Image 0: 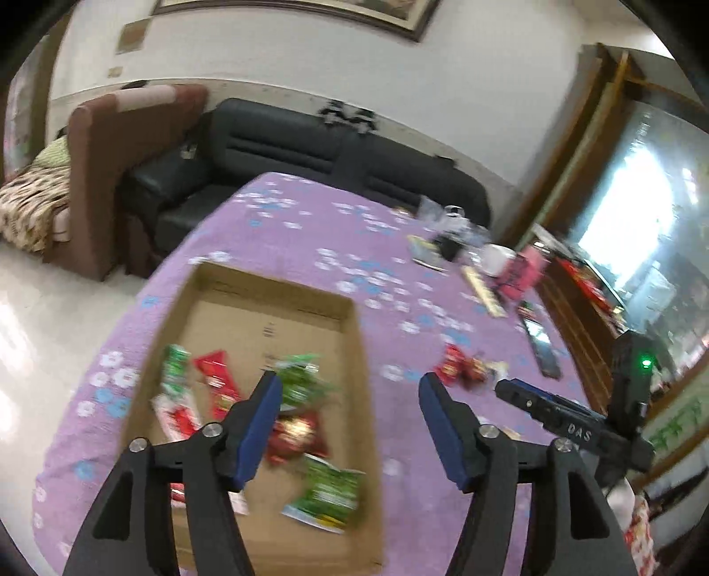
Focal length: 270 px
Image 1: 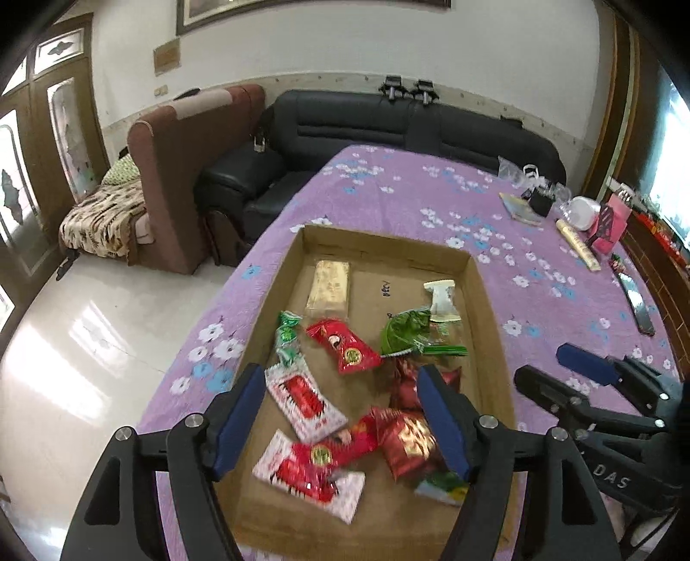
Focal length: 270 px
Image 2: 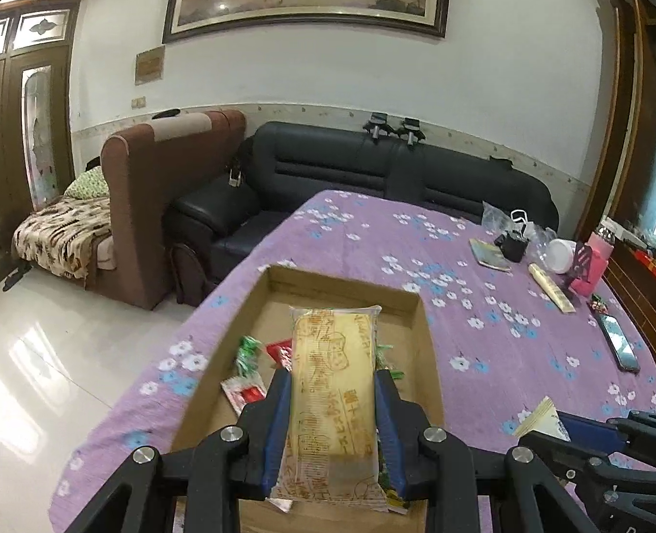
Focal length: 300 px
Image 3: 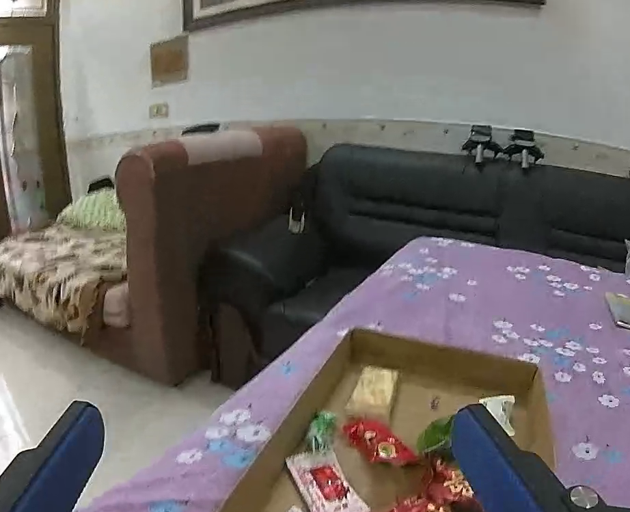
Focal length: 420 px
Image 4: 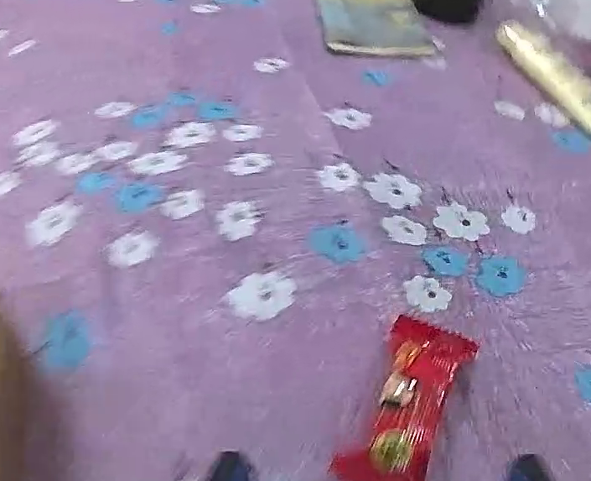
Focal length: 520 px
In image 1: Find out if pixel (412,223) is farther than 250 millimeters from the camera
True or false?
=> true
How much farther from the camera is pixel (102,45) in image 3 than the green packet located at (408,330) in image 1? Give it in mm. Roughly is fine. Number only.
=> 2220
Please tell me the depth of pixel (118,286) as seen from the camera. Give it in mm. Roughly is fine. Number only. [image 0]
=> 1023
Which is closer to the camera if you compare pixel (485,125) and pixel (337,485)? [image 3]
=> pixel (337,485)
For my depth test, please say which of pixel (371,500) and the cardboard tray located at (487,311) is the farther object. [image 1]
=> cardboard tray located at (487,311)
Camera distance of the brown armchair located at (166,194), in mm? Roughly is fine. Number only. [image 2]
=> 1217
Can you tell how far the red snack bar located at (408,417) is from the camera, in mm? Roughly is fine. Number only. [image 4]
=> 164
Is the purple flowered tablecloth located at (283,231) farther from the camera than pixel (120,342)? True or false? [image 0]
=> true
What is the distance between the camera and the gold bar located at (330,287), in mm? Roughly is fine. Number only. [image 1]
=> 257
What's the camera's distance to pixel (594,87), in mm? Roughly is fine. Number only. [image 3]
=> 1384
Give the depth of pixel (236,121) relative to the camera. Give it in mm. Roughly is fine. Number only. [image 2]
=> 1610
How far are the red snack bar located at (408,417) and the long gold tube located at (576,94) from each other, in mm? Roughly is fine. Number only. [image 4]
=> 275
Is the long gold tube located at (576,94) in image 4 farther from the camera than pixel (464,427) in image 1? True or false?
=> true
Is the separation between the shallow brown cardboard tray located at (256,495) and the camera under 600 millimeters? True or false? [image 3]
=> true
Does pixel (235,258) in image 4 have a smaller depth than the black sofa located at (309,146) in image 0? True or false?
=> true
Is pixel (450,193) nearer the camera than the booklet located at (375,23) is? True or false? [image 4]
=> true
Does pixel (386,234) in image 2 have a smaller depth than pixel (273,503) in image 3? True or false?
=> false
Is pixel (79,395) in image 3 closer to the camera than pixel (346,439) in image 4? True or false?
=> false
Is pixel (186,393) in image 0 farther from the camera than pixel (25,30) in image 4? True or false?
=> false
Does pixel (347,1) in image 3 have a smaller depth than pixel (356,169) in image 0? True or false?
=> false
